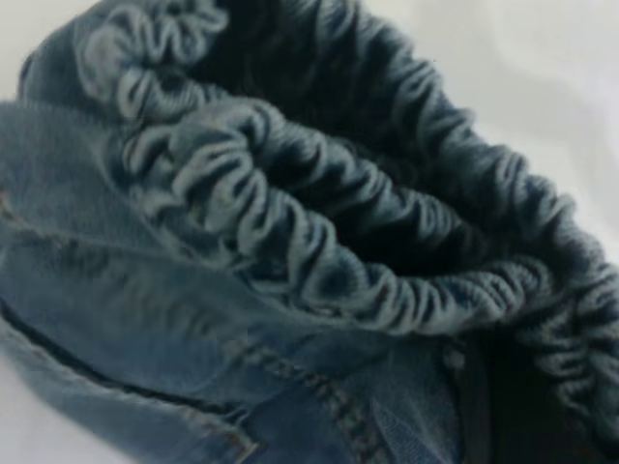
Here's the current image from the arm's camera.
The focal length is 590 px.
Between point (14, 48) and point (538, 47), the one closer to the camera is point (14, 48).
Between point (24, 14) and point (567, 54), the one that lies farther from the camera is point (567, 54).
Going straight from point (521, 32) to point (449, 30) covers 91 mm.
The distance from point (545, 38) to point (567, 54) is 30 mm.
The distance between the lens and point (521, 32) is 528 mm.
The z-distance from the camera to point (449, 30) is 479 mm.
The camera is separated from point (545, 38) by 545 mm.
